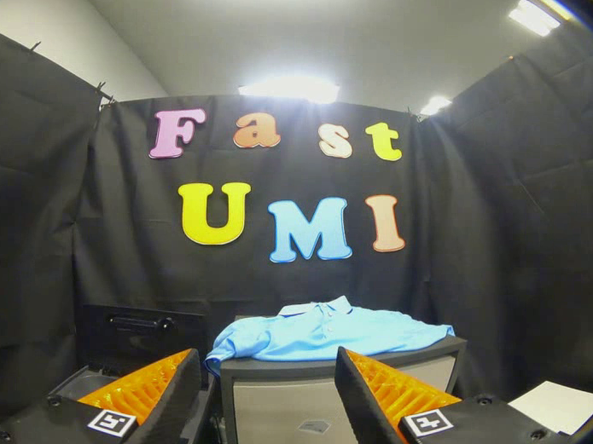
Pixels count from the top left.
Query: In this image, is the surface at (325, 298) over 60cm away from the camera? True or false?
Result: true
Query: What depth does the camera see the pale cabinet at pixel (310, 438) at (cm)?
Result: 29.3cm
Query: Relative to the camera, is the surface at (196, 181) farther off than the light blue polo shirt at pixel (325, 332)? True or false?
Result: true
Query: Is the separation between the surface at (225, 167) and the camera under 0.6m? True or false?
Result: false
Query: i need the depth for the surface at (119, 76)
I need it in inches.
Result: 66.0in
